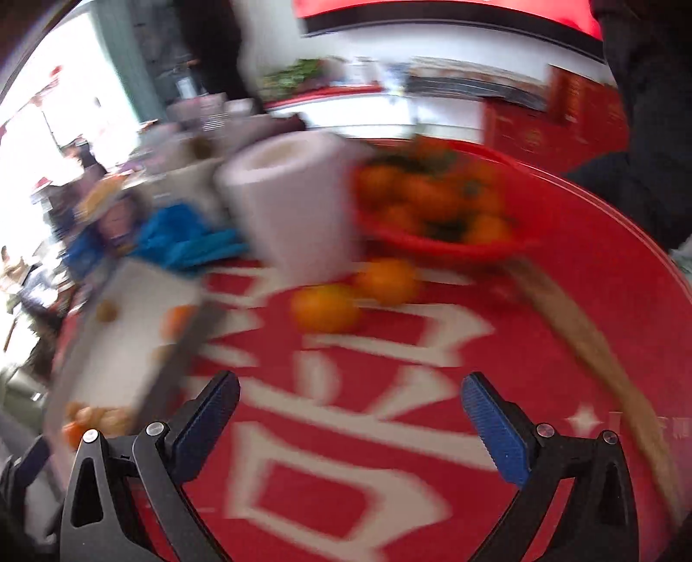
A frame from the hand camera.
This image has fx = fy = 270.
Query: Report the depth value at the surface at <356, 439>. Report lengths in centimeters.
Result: 14.0 centimeters.
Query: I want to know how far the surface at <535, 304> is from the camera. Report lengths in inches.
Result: 6.3 inches.
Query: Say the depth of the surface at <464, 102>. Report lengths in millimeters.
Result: 1015 millimeters.
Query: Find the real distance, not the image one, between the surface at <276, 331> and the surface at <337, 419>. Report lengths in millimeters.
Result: 82 millimeters.
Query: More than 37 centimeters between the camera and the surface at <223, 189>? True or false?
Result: False.
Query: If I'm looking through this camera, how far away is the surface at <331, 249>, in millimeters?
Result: 191 millimeters.
